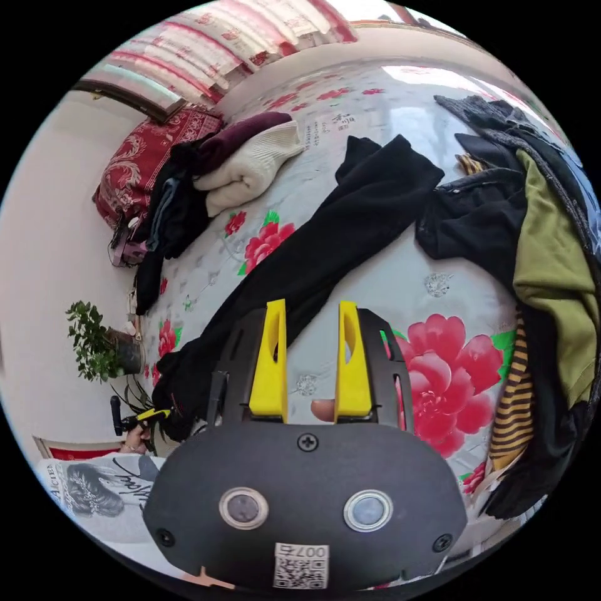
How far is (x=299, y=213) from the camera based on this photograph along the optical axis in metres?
0.297

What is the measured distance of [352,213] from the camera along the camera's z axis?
0.701 ft

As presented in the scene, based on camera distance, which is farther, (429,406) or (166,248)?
(166,248)

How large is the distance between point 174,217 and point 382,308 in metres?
0.552

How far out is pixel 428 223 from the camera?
179mm

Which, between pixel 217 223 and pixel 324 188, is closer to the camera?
pixel 324 188

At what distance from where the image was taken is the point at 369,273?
0.720 ft

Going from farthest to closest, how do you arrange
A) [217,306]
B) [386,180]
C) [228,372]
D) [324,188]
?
[217,306] → [324,188] → [386,180] → [228,372]

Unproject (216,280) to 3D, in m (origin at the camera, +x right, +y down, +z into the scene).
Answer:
(-0.190, -0.064, 0.385)

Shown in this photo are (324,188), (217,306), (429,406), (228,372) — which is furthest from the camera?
(217,306)

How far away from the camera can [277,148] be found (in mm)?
302

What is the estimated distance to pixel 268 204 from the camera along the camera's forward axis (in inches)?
13.60

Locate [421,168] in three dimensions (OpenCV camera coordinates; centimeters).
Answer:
(19.0, -21.5, 18.3)

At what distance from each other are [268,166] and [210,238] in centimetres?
25.5

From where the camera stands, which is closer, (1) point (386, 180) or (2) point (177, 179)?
(1) point (386, 180)

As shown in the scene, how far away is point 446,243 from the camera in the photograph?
16.1 cm

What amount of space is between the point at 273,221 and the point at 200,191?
293mm

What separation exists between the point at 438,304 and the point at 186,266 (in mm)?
629

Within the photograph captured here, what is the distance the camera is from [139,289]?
0.607 meters

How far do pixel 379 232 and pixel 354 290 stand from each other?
86 mm

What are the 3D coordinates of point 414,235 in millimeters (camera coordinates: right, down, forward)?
(154, -95, 194)

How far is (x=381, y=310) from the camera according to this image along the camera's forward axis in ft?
0.671

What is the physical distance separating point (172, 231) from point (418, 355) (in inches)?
25.14
